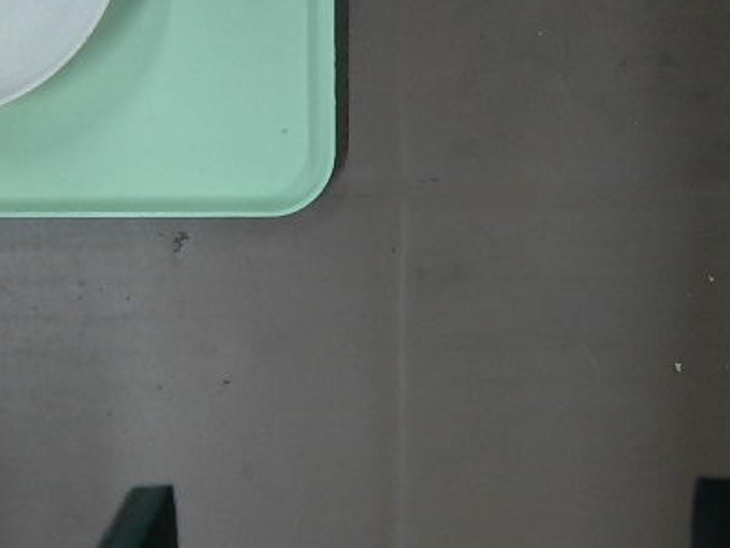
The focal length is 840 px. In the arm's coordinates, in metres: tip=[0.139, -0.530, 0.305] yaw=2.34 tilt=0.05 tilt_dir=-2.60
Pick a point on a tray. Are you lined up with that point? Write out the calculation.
Tray: pixel (194, 106)
Spot straight below the gripper: (385, 280)
Gap right in the image ≈ -0.100 m
Gap up in the image ≈ 0.097 m
Image right, in the arm's axes = (cos(yaw), sin(yaw)) = (cos(2.34), sin(2.34)) = (-0.696, 0.718)
Image up, in the arm's axes = (-sin(yaw), cos(yaw)) = (-0.718, -0.696)
Move = gap right × image right + gap up × image up = -0.100 × (-0.696, 0.718) + 0.097 × (-0.718, -0.696) = (0.000, -0.139) m
Target = tip + move = (0.139, -0.530) + (0.000, -0.139) = (0.139, -0.669) m
Distance to move = √(0.000² + (-0.139)²) = 0.139 m
Lined up (within 0.02 m)? 0.139 ≥ 0.02, so no
